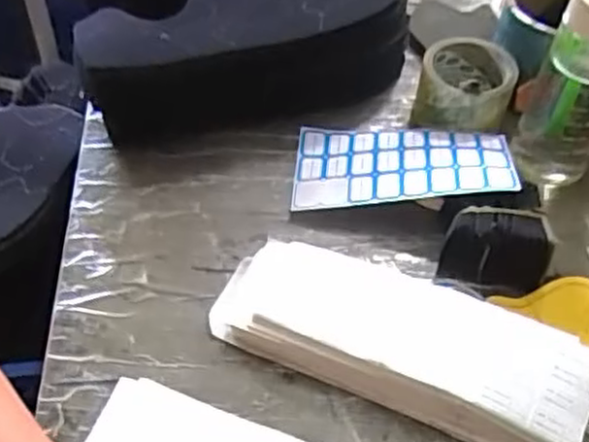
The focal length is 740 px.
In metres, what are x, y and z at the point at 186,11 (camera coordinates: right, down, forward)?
(-0.102, -0.197, 0.713)

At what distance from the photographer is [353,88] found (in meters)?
0.76

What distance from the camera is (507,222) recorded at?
0.61m

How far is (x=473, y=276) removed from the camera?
630 millimetres

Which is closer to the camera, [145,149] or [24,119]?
[145,149]

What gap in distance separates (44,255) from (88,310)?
0.17 metres

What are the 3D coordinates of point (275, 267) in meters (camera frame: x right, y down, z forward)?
(-0.016, 0.040, 0.616)

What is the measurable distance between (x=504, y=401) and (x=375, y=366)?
0.10 meters

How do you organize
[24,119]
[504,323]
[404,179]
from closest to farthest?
[504,323] → [404,179] → [24,119]

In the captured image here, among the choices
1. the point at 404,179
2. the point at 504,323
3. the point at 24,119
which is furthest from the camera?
the point at 24,119

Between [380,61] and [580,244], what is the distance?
0.27 metres

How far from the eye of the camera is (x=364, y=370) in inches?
21.51

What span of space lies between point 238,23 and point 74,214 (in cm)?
23.1

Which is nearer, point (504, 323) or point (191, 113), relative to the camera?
point (504, 323)

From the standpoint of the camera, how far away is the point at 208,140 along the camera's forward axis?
0.73 m

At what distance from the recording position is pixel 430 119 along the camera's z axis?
0.74m

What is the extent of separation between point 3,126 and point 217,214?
29.9 centimetres

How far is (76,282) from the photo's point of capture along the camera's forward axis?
2.024ft

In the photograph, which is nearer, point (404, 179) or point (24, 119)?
point (404, 179)

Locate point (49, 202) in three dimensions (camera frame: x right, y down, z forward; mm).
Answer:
(-254, -18, 771)

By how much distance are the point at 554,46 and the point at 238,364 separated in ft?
1.26

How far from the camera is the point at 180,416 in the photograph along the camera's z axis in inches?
21.55

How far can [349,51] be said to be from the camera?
0.72 meters
